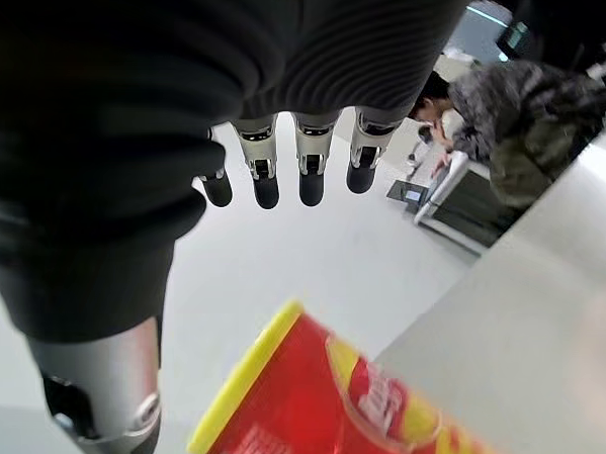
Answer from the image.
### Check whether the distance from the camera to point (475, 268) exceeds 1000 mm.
no

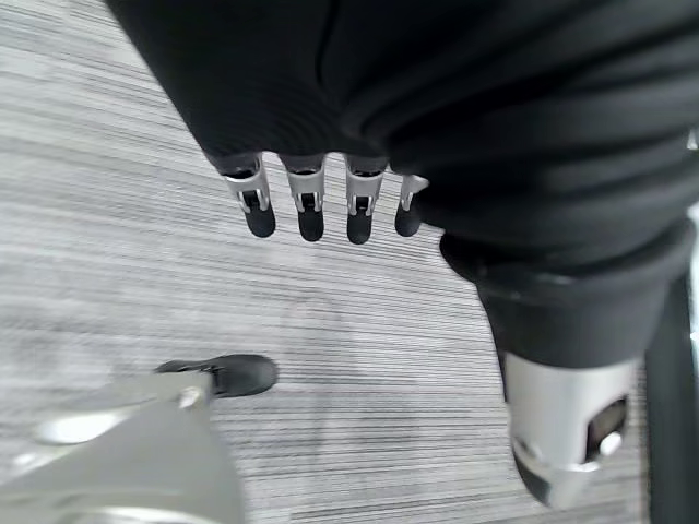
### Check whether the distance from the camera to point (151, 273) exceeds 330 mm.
yes

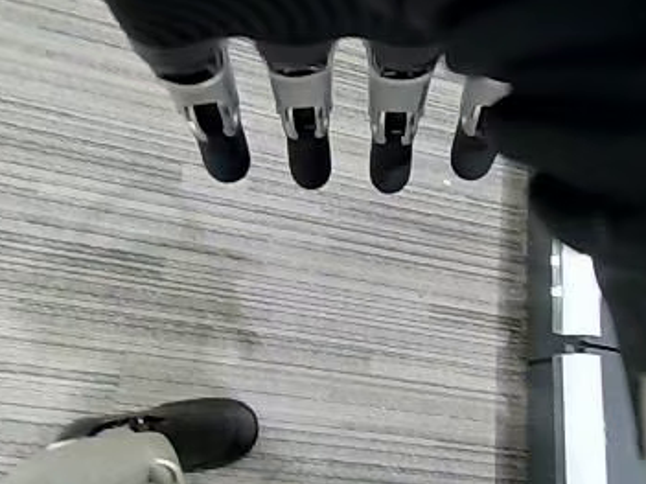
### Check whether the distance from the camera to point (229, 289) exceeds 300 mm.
yes

